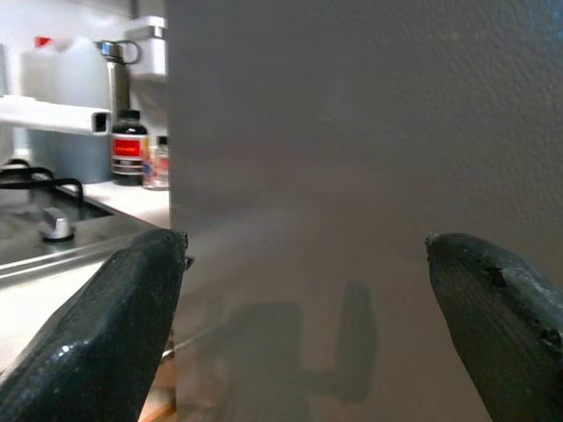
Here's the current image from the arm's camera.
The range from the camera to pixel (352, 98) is 17.8 cm.
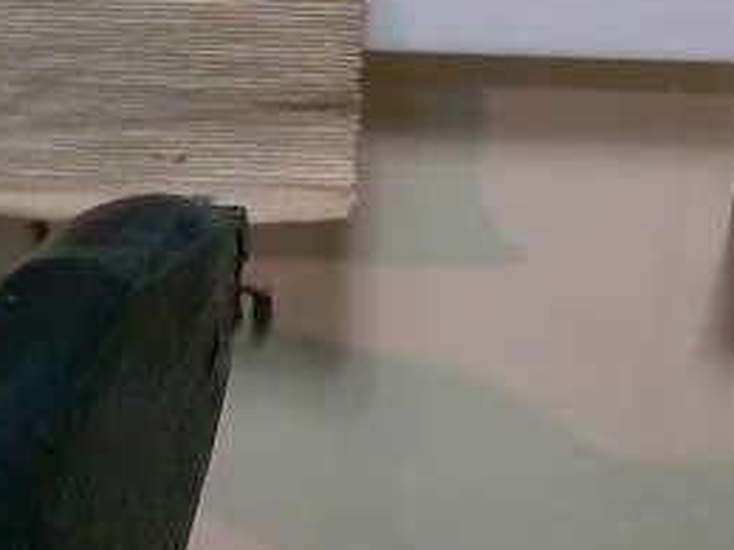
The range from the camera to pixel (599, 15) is 24.5 cm.
